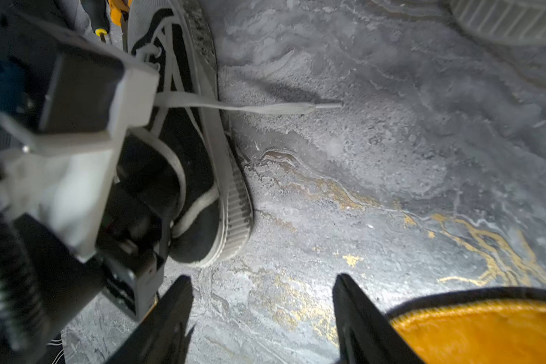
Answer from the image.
Do you know how far the fingertips are from the insole at 508,336? (Unit: inches) Answer: I estimate 5.1 inches.
